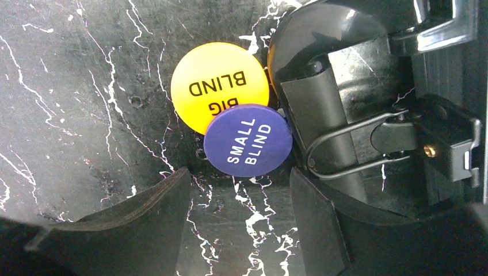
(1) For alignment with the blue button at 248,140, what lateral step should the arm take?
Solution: right: 1.0 cm
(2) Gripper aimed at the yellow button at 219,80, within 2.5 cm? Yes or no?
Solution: no
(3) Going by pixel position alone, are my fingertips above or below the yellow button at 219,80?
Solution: below
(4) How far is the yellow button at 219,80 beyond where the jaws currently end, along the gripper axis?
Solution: around 1.7 cm
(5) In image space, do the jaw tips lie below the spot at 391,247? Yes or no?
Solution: no
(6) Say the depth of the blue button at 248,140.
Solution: around 13.3 cm
